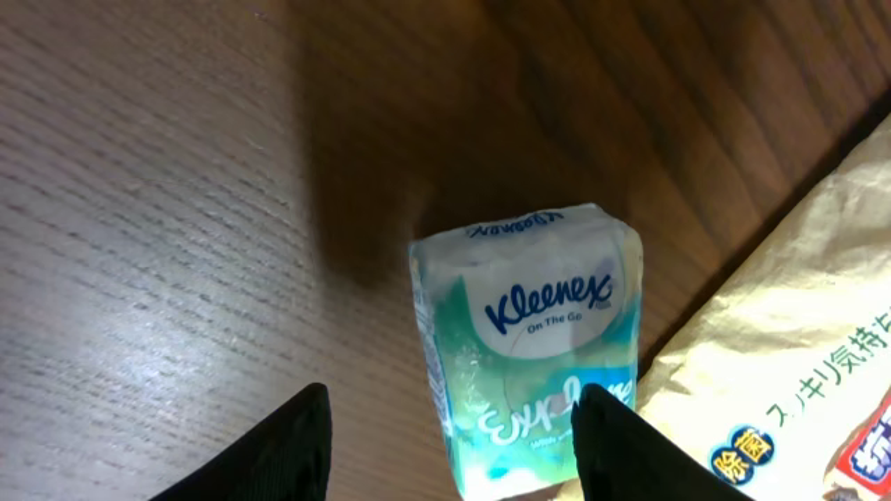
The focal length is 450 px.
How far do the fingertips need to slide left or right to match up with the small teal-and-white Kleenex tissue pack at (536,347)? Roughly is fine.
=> Taken left-right from the claw, the small teal-and-white Kleenex tissue pack at (536,347) is located 2 cm right.
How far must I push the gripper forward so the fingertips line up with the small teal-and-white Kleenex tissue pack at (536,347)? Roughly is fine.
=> In the pointing direction, the distance still to close between the jaws and the small teal-and-white Kleenex tissue pack at (536,347) is 1 cm.
